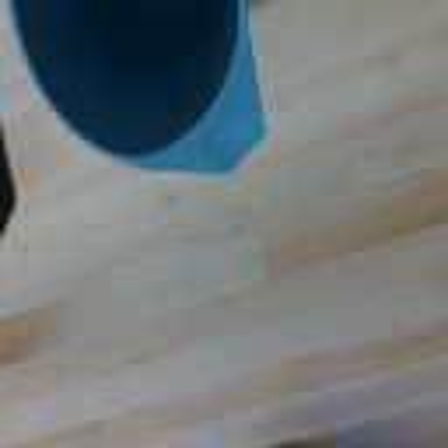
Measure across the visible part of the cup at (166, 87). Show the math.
Physical size ≈ 7.8 cm
Endpoints: (40, 87), (257, 87)
Size in pixels = 257 - 40 = 217 px
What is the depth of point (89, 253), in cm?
31.2
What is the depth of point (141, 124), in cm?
17.7
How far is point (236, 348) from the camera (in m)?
0.361
